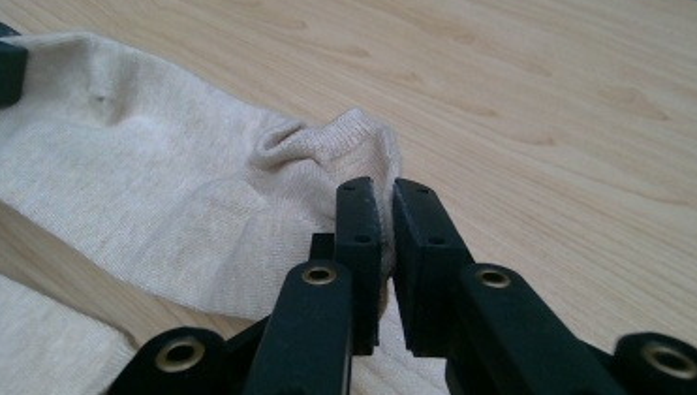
Which is nearer to us in this shot, the surface at column 96, row 279 or the surface at column 177, row 369?
=> surface at column 177, row 369
Which is nearer to us in this shot, the surface at column 679, row 93 or the surface at column 55, row 125?
=> surface at column 55, row 125
Which is nearer to us in this shot, the surface at column 542, row 213 or the surface at column 448, row 17?
=> surface at column 542, row 213
What distance separates the surface at column 55, row 125 from the surface at column 448, row 17? Measure in centimeters. No need to be exact.
=> 24
Tell me the distance from the viewpoint to the surface at column 100, row 25. Measure in centimeters. No need to be exact.
=> 26
